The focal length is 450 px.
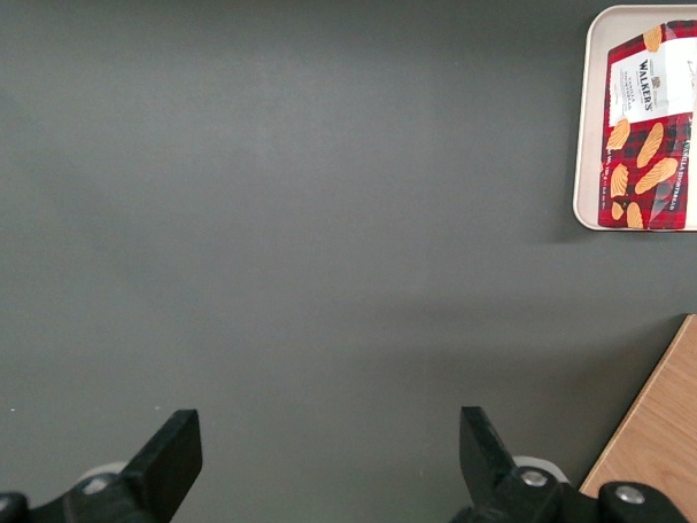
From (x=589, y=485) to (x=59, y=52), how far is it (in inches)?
35.43

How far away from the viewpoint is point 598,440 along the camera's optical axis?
0.61m

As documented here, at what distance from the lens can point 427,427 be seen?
2.035 feet

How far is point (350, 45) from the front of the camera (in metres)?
0.55

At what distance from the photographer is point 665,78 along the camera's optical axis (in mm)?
447

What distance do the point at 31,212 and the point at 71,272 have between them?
9.2 cm

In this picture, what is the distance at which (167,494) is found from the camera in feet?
0.40

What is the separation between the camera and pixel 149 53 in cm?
55.9

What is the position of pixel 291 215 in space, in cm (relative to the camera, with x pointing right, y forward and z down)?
(-7.4, 58.2, -6.0)

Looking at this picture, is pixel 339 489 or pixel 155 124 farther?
pixel 339 489

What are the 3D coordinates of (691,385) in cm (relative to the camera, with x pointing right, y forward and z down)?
(41.7, 52.5, 15.1)

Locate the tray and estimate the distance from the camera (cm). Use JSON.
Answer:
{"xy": [586, 126], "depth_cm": 54.8}

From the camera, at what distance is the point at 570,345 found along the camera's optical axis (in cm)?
59.3

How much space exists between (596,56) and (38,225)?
0.74 metres

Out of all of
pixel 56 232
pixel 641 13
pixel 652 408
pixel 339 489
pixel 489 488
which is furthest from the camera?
pixel 339 489

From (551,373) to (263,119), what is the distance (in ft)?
1.67

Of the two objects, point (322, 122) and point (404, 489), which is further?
point (404, 489)

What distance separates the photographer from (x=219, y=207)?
58.5cm
